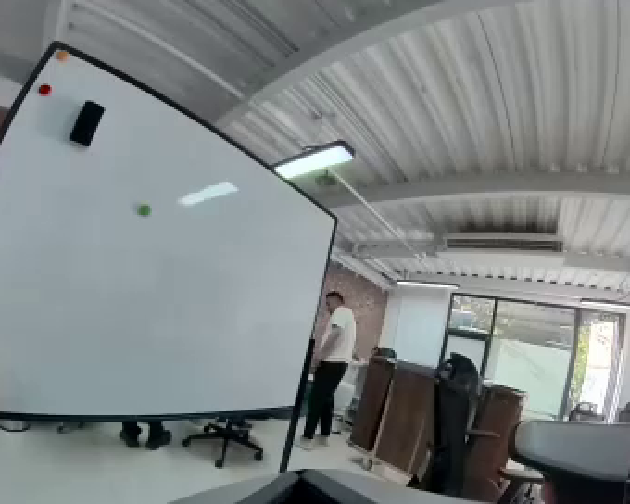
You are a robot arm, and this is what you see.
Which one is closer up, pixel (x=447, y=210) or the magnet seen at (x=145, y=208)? In this photo, of pixel (x=447, y=210) and the magnet seen at (x=145, y=208), the one closer to the camera is the magnet seen at (x=145, y=208).
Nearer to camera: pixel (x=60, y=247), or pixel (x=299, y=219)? Of pixel (x=299, y=219) and pixel (x=60, y=247), the one nearer the lens is pixel (x=60, y=247).
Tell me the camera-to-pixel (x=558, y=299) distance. From the lens, pixel (x=558, y=299) is about 4.14 m away.
